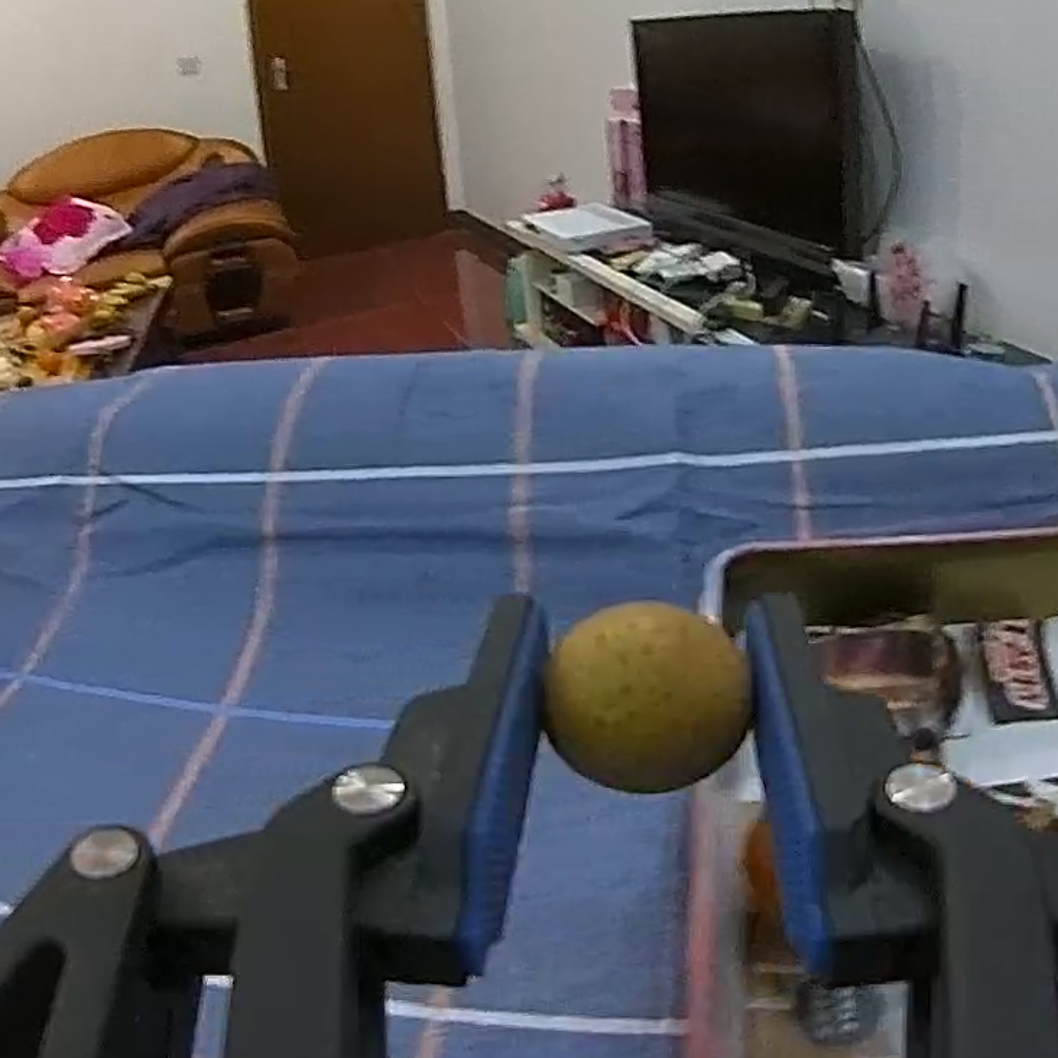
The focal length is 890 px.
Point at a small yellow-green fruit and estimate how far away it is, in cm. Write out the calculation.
Pixel: (648, 700)
Edges: (544, 698), (752, 698)
Apparent size = 752 − 544 = 208 px
True size ≈ 2.6 cm
Depth = focal length × true size ÷ apparent size = 890 × 2.6 ÷ 208 = 11.1 cm
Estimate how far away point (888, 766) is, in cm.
8.6
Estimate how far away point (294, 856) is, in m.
0.066
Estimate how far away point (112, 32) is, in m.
3.292
